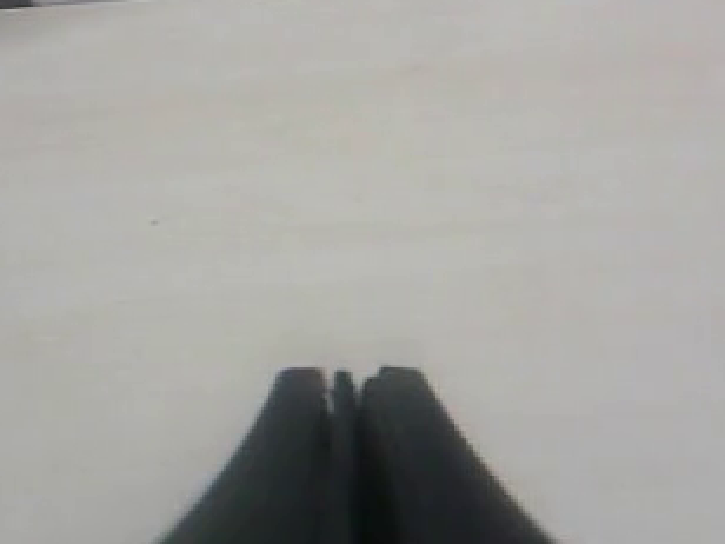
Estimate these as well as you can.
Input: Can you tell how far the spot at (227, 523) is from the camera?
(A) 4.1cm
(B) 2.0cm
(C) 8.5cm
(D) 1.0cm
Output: C
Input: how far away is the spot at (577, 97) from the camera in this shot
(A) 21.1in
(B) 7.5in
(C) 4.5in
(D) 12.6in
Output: A
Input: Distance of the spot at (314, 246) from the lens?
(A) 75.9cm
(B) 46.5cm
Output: B
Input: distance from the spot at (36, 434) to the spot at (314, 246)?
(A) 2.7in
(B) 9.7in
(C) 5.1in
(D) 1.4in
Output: C
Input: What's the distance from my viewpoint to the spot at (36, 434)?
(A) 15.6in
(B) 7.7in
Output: A
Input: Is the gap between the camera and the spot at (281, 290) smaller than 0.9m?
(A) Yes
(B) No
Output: A
